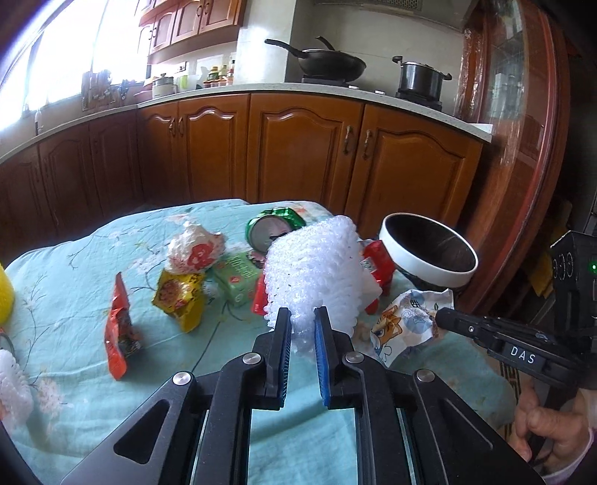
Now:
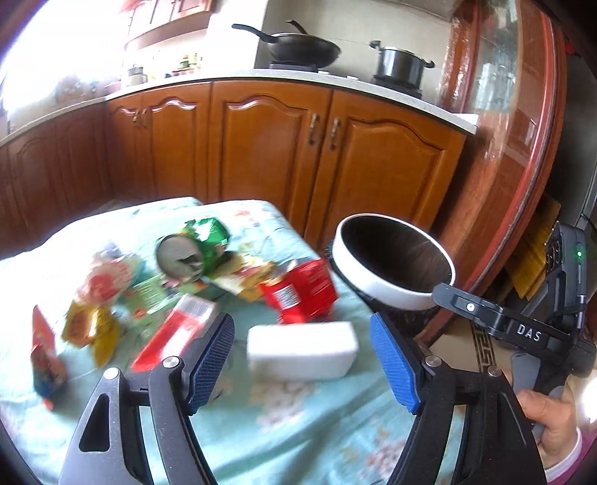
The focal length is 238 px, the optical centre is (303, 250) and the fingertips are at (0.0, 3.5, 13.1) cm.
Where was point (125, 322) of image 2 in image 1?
[210, 292]
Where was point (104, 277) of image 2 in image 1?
[206, 246]
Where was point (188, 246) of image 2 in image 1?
[280, 225]
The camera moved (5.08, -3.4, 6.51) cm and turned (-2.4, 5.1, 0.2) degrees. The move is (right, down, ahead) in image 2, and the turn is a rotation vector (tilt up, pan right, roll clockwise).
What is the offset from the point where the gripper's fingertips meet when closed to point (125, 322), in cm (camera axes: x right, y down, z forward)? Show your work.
Match in image 1: (210, 292)
Lens distortion: too large to triangulate
Depth: about 17.4 cm
Right of the camera: about -17.3 cm
Down from the camera: about 7.0 cm
From the fingertips = (right, down, depth) - fingertips = (-17.3, 7.0, 17.4) - (0.0, 3.5, 13.1) = (-17.3, 3.5, 4.3) cm
Between the fingers? no
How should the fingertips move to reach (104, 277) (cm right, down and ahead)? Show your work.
Match in image 1: (206, 246)
Lens distortion: too large to triangulate
Depth: about 15.0 cm
Right of the camera: about -17.1 cm
Down from the camera: about 2.3 cm
From the fingertips = (right, down, depth) - fingertips = (-17.1, 2.3, 15.0) - (0.0, 3.5, 13.1) = (-17.1, -1.2, 1.9) cm
Between the fingers? no
